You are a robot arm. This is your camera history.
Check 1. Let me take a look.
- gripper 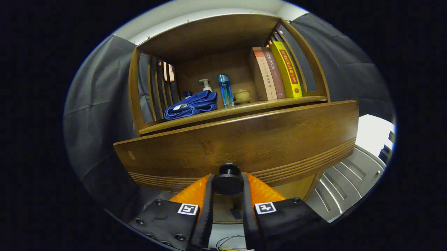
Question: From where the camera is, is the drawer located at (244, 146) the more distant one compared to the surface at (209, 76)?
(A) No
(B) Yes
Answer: A

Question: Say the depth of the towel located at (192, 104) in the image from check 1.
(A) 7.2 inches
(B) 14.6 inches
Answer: B

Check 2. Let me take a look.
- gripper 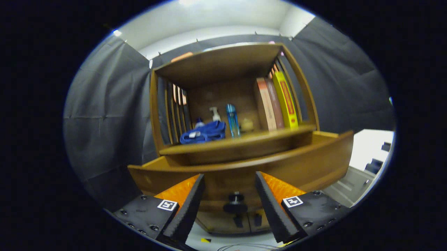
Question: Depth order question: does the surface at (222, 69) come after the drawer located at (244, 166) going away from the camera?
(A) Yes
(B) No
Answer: A

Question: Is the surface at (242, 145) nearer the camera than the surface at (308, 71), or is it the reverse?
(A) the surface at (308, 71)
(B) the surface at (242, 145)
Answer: B

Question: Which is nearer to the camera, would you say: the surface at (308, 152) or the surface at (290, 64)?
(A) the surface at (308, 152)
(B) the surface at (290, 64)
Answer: A

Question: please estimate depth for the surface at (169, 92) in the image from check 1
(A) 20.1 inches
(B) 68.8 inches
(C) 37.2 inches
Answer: A

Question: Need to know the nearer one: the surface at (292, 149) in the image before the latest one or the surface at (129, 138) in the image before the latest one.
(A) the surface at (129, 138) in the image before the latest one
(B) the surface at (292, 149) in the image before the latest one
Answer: B

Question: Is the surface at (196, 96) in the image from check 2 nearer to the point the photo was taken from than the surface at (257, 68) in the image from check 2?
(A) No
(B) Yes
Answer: A

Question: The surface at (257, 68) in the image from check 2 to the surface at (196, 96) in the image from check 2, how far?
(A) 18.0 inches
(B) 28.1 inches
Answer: A

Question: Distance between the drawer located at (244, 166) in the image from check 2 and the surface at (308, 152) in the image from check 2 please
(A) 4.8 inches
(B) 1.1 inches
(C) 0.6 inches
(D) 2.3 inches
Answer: A

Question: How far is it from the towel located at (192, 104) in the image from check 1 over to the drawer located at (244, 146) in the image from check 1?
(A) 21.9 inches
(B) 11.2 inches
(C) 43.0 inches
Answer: B

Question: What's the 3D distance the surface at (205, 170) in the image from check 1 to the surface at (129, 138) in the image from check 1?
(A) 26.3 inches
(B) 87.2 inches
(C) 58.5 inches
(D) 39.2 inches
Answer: D

